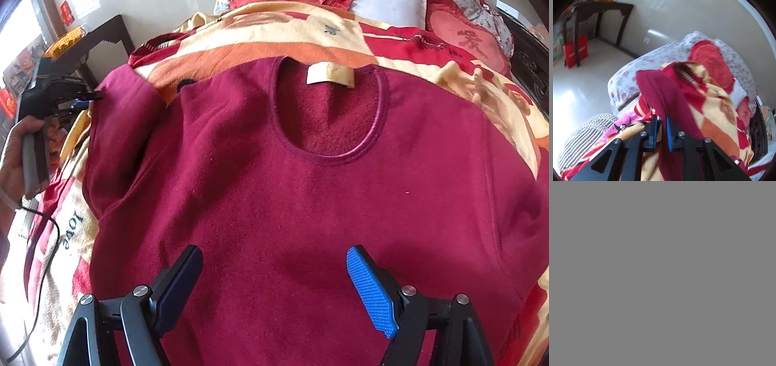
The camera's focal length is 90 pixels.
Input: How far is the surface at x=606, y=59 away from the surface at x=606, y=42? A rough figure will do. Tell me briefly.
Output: Approximately 23 inches.
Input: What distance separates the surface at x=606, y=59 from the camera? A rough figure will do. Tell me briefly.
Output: About 36 inches from the camera.
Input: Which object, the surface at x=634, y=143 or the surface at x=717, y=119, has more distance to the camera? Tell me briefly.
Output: I'd go with the surface at x=717, y=119.
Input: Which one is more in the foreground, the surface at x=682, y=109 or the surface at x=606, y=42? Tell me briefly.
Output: That would be the surface at x=682, y=109.
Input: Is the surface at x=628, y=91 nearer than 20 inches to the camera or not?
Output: Yep
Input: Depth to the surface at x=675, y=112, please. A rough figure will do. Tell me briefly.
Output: That's 6 inches.
